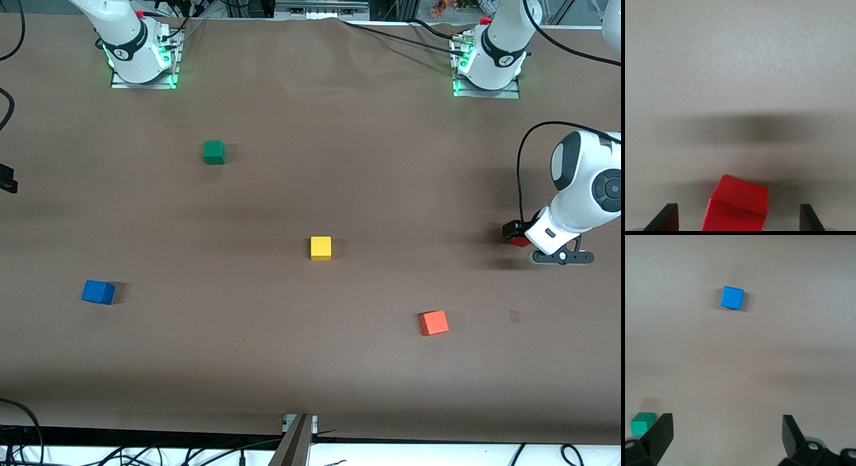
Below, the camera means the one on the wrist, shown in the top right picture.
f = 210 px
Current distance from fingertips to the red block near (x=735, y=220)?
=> about 12 millimetres
